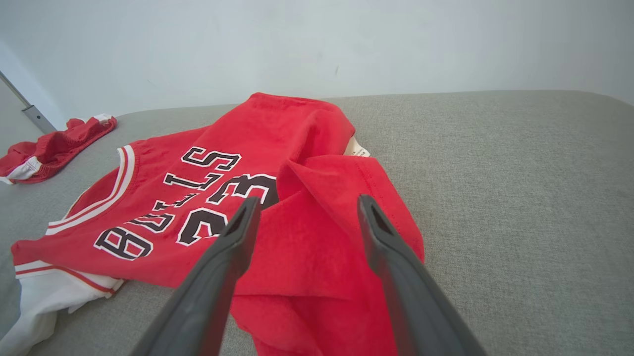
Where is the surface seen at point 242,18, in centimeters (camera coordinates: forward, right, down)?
(49.8, -15.8, -37.6)

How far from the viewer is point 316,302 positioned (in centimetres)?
15.8

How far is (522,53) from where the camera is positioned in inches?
16.04

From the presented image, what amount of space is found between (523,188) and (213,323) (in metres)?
0.24

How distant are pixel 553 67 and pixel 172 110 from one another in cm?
71.6

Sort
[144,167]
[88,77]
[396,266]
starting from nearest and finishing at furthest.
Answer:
1. [396,266]
2. [144,167]
3. [88,77]

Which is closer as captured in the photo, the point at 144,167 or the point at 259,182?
the point at 259,182

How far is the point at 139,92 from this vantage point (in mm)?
703

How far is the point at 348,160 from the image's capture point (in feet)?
0.64

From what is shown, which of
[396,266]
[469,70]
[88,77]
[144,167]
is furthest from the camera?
[88,77]

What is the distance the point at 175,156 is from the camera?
11.65 inches

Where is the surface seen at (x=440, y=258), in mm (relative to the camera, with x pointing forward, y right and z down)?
(170, 85, 42)

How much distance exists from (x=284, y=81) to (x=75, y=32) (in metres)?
0.62

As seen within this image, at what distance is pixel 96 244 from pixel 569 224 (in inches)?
14.94

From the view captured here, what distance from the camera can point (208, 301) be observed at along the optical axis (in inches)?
2.49

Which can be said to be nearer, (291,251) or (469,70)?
(291,251)

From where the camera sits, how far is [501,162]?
22.3 cm

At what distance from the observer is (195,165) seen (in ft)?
0.88

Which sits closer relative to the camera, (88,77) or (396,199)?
(396,199)

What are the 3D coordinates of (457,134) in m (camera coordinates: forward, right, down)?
(0.262, 0.151, -0.069)

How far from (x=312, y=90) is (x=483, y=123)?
38.8 cm

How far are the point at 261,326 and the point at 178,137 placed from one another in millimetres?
266

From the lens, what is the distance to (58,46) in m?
0.67
